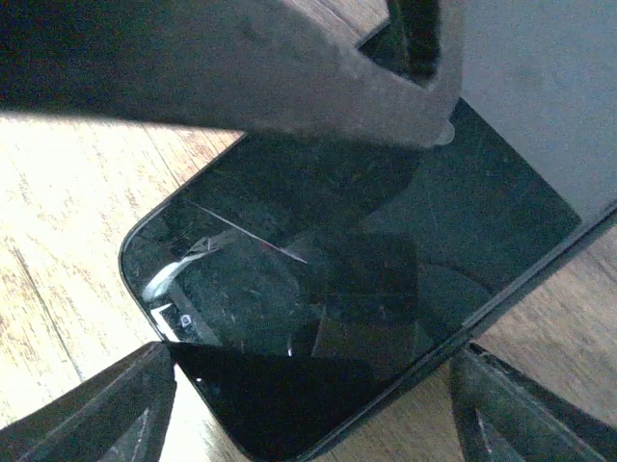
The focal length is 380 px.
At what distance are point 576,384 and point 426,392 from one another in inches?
1.44

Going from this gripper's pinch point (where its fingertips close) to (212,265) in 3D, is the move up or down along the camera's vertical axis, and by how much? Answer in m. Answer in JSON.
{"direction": "up", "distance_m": 0.026}

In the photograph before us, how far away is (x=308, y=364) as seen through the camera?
0.287 feet

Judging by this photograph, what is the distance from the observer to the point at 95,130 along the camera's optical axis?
13.1 centimetres

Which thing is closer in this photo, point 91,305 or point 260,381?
point 260,381

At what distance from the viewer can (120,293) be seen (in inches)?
4.70

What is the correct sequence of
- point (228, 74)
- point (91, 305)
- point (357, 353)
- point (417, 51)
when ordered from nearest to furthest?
point (228, 74), point (417, 51), point (357, 353), point (91, 305)

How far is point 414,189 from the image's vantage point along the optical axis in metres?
0.090

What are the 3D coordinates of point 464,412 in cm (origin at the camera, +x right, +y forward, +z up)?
(3.8, 9.1, -4.4)

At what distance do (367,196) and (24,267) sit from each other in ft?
0.390

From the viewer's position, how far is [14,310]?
12.5 centimetres

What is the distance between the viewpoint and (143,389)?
0.081 m

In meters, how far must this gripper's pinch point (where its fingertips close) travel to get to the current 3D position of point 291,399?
0.011

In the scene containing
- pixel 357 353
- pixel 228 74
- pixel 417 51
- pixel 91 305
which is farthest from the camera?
pixel 91 305

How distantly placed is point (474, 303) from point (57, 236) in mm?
131

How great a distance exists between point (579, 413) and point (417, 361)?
3.1cm

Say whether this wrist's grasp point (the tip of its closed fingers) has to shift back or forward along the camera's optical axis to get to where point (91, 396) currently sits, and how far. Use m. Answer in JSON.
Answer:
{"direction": "back", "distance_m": 0.030}

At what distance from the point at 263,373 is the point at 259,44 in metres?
0.076

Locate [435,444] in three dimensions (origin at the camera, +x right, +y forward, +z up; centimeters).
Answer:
(3.3, 9.7, -5.6)

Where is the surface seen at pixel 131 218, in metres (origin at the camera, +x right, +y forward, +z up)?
(-0.057, 0.123, 0.004)

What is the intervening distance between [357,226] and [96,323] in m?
0.090

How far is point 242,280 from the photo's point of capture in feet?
0.300

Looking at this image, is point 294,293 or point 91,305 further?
point 91,305

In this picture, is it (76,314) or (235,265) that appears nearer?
(235,265)

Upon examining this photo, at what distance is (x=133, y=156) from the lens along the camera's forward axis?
0.415ft

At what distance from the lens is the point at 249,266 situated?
0.092 meters

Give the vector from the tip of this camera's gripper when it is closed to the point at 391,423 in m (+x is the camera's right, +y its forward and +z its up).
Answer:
(0.021, 0.004, -0.017)
